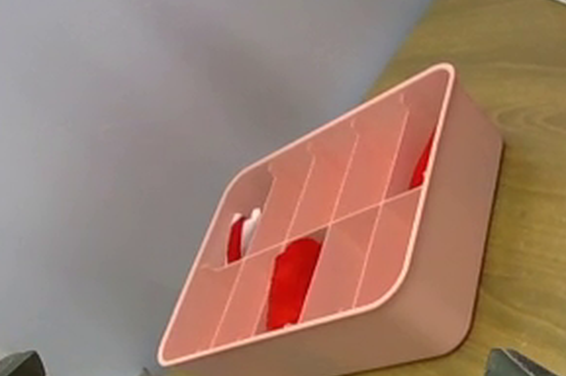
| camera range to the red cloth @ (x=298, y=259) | 64.0cm |
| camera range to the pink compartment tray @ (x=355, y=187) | 66.5cm |
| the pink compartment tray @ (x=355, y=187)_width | 33.6cm |
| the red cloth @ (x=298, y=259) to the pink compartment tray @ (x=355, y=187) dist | 8.4cm |
